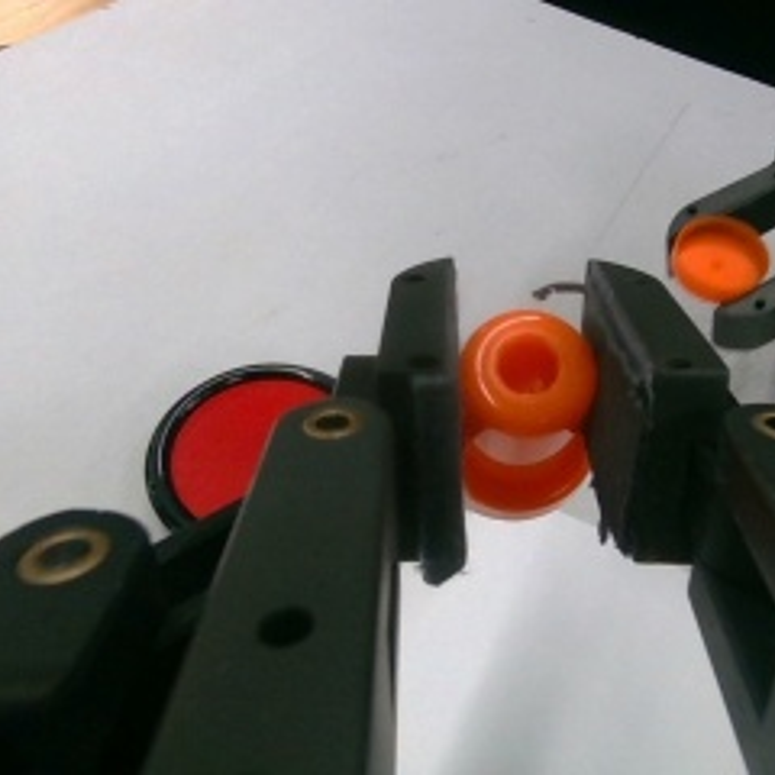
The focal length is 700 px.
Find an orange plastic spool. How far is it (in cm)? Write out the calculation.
Pixel: (524, 353)
Opposite edges: (529, 311), (529, 515)
Size in the image = 515 - 311 = 204 px
Actual size ~ 3.1 cm
Distance = focal length * actual size / size in the image = 700 * 3.1 / 204 = 10.6 cm
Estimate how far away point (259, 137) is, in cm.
32.3
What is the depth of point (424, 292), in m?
0.099
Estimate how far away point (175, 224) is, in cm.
27.9
